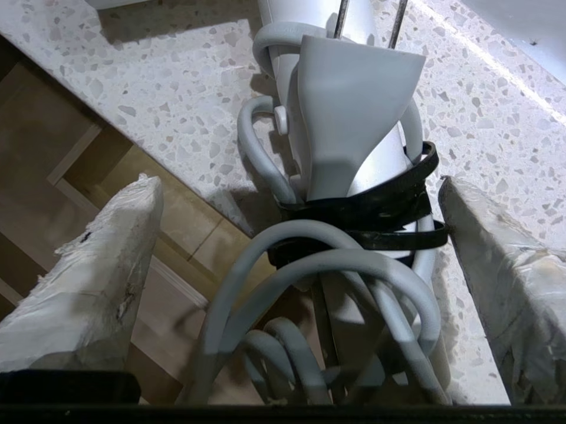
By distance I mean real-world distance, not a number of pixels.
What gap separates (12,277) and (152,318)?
23.8 cm

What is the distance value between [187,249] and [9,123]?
0.404 metres

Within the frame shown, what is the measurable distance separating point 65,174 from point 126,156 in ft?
0.464

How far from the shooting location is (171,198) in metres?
0.718

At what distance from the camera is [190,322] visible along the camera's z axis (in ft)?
2.226

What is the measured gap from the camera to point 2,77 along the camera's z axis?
66.3 centimetres

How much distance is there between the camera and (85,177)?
2.058 ft

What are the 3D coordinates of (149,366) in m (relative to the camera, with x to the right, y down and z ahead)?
(-0.239, 0.276, 0.669)

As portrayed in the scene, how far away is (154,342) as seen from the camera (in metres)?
0.673

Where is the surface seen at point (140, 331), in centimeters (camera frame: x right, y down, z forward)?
(-25.9, 21.6, 67.6)

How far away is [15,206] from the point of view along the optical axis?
676mm

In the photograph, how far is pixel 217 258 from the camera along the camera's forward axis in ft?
2.293

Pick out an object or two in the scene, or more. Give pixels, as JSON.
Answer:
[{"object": "black strap", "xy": [375, 206]}]

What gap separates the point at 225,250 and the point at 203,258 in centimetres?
4.4

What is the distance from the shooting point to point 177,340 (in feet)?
2.216
